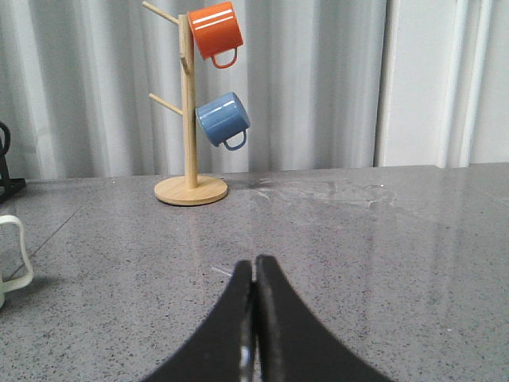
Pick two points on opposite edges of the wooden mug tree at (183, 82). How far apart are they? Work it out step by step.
True size ≈ 27.5 cm
Edge pixels: (179, 15), (191, 205)
Apparent size = √((191 − 179)² + (205 − 15)²) = 190 px
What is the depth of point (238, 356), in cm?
6.8
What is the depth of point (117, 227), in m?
0.55
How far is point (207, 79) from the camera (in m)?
0.74
